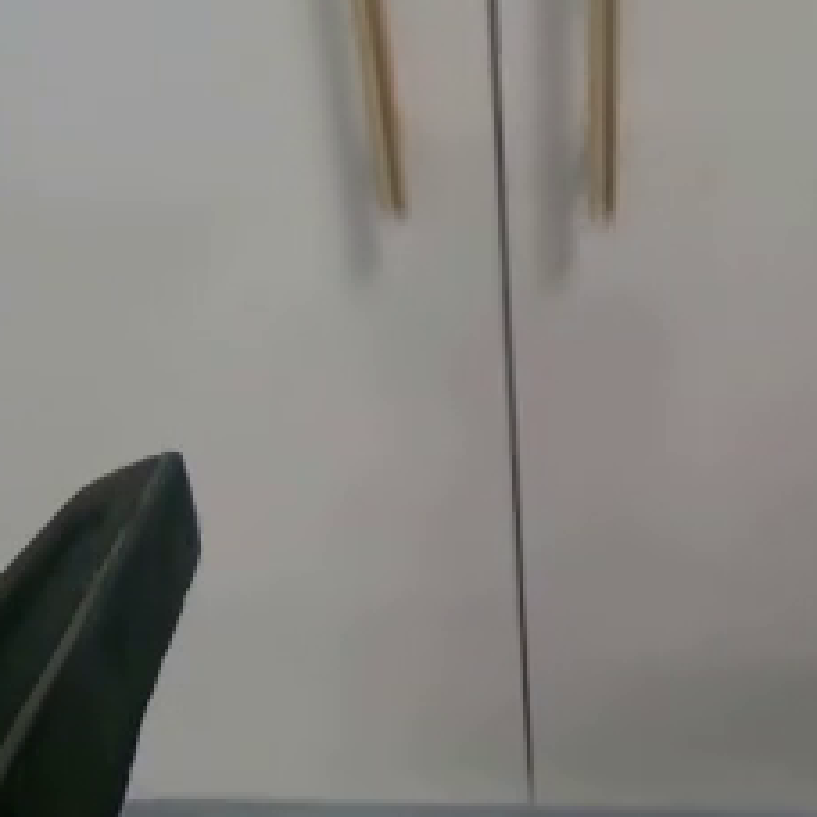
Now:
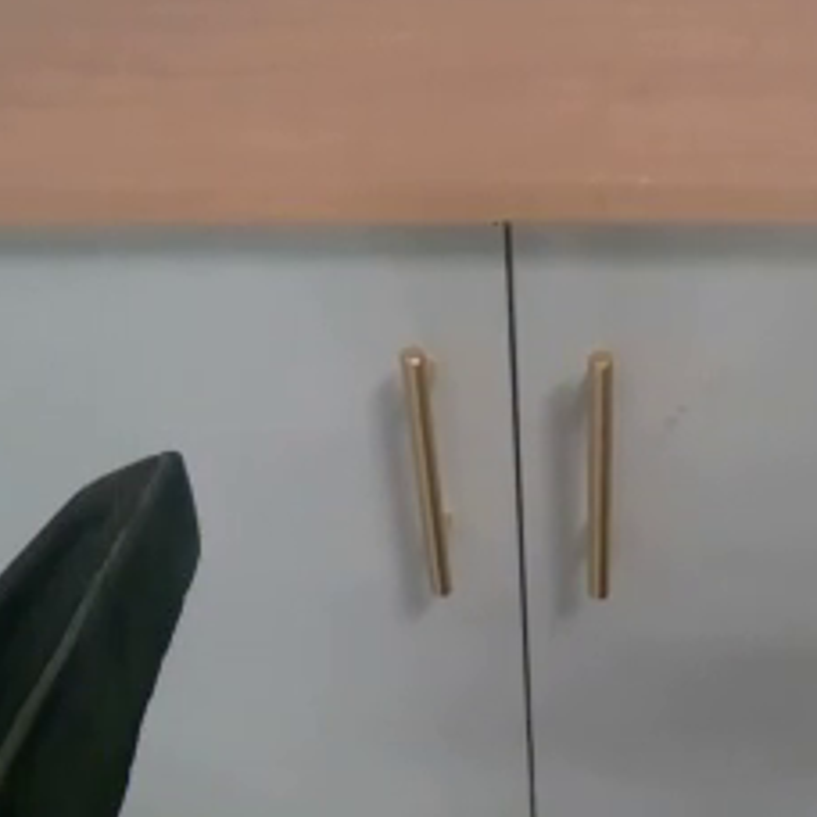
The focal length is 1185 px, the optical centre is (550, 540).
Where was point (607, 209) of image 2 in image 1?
out of view
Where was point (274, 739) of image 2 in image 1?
[199, 480]
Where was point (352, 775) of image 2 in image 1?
[299, 536]
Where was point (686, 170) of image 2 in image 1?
out of view
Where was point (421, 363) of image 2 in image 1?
out of view
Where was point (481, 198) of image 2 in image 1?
out of view
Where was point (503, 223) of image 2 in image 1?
out of view
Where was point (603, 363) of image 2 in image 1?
out of view
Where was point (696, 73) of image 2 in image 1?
out of view
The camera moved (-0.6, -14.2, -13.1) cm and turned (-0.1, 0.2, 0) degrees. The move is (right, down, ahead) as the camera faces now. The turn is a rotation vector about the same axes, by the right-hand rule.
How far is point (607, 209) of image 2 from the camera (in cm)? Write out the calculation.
Same point in image 1: out of view, so can't triangulate
Estimated depth ≈ 41.7 cm
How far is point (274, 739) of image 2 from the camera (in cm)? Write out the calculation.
Same point in image 1: (199, 480)
Lens distortion: small
With the camera's turn undone = (199, 480) rotated by (0.1, -0.2, 0) degrees = (194, 478)
Shift in y = 478 - 739 = -261 px
Pixels from centre = 478 - 540 = -62 px
Depth = (focal length × move down - pixels from centre × move ahead) / shift = (1185 × (-14.2) - (-62) × (-13.1)) / (-261) = (-16827 - 812.2) / (-261) = -17639.2 / (-261) = 67.6 cm
